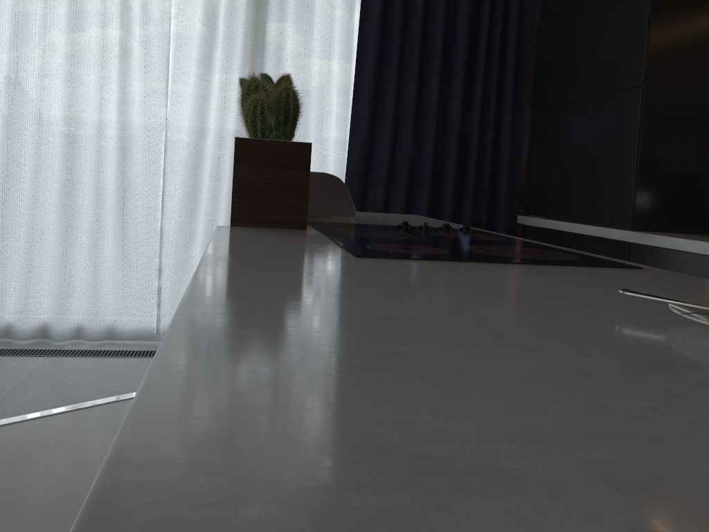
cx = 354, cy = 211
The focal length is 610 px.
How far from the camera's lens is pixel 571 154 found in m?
2.84

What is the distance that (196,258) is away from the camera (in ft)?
10.3

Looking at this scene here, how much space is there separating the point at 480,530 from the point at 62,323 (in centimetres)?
317

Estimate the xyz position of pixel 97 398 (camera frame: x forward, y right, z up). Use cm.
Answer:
(232, -98, -71)

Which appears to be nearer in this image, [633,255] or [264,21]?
[633,255]

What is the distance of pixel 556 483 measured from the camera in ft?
0.81

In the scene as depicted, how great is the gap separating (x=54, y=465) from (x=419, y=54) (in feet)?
9.62

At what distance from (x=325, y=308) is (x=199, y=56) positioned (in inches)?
109

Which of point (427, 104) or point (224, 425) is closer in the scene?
point (224, 425)

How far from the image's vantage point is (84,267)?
9.97 ft

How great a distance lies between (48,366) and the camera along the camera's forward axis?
2.66 m

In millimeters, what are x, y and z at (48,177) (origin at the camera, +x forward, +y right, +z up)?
(2984, -1491, 164)

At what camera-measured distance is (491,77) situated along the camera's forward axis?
3286mm

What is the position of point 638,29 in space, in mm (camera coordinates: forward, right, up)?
(2409, 1117, 716)

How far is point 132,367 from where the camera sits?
8.90 feet

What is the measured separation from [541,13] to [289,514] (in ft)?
11.0

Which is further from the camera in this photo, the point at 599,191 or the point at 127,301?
the point at 127,301

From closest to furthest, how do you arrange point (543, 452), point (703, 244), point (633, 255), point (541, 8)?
point (543, 452) → point (703, 244) → point (633, 255) → point (541, 8)

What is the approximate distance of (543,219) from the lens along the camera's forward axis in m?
3.01

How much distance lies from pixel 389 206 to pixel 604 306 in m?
2.58

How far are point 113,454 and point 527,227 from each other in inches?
124

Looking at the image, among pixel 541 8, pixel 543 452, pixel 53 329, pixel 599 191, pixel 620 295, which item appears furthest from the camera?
pixel 541 8

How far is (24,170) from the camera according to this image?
296 cm
